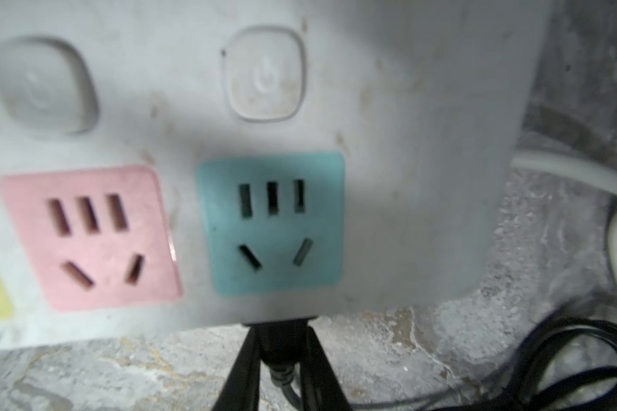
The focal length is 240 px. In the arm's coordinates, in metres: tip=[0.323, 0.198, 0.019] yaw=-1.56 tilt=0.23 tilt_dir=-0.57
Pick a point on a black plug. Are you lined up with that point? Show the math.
Black plug: at (279, 346)
Going straight down, the gripper lands at: (284, 341)
Error right in the picture: about -0.003 m
Error up in the picture: about 0.012 m (measured in the arm's xy plane; from this camera angle, the point appears below the landing spot)
Picture right, in the arm's axes = (cos(yaw), sin(yaw)) = (cos(-1.56), sin(-1.56)) = (0.011, -1.000)
Picture up, in the arm's axes = (-sin(yaw), cos(yaw)) = (1.000, 0.011)
Move = error right * picture right + error up * picture up = -0.003 * (0.011, -1.000) + 0.012 * (1.000, 0.011) = (0.012, 0.003) m
Target = tip + move = (0.323, 0.198) + (0.012, 0.003) = (0.335, 0.201) m
Distance to move = sqrt(0.012^2 + 0.003^2) = 0.012 m
Lined up (within 0.02 m)? 0.012 < 0.02, so yes
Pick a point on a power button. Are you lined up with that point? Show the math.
Power button: at (262, 72)
Going straight down, the gripper lands at: (284, 341)
Error right in the picture: about -0.008 m
Error up in the picture: about 0.087 m
Picture right, in the arm's axes = (cos(yaw), sin(yaw)) = (cos(-1.56), sin(-1.56)) = (0.011, -1.000)
Picture up, in the arm's axes = (-sin(yaw), cos(yaw)) = (1.000, 0.011)
Move = error right * picture right + error up * picture up = -0.008 * (0.011, -1.000) + 0.087 * (1.000, 0.011) = (0.087, 0.009) m
Target = tip + move = (0.323, 0.198) + (0.087, 0.009) = (0.410, 0.207) m
Distance to move = sqrt(0.087^2 + 0.009^2) = 0.087 m
Lined up (within 0.02 m)? 0.087 >= 0.02, so no
